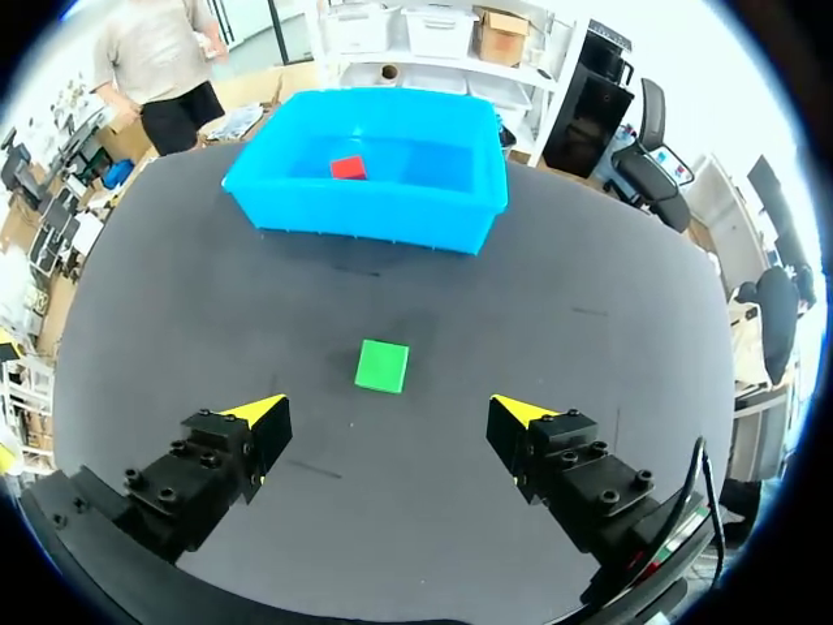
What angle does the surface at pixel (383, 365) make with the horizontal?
1°
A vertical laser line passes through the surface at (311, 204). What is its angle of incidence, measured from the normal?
89°
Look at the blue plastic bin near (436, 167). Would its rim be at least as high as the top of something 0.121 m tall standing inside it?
no
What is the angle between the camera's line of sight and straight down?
20°
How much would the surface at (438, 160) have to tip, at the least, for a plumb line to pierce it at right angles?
2°
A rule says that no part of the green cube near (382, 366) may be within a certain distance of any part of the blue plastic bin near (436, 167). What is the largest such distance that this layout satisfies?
0.087 m
